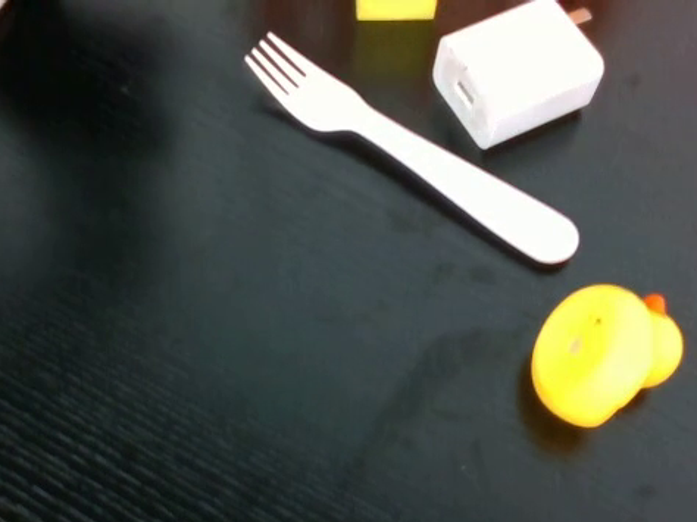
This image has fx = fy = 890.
Estimate depth: the yellow rubber duck. Report lengths in cm. -> 30.2
will need to grip the yellow rubber duck, how wide is it
Report lengths in cm. -> 4.0
please estimate depth for the fork
Report lengths in cm. -> 37.2
What distance separates the yellow rubber duck at x=599, y=355 from the fork at x=406, y=146 (cm)? -> 12.4
